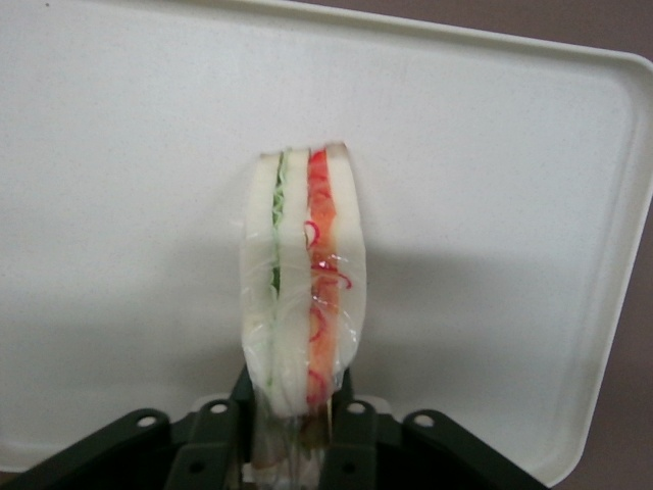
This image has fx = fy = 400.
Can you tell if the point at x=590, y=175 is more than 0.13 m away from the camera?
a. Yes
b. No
a
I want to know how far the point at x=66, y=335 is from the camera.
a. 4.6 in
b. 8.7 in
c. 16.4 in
b
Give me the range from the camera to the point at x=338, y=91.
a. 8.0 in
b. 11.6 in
a
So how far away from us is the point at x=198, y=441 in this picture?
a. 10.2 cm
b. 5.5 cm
a
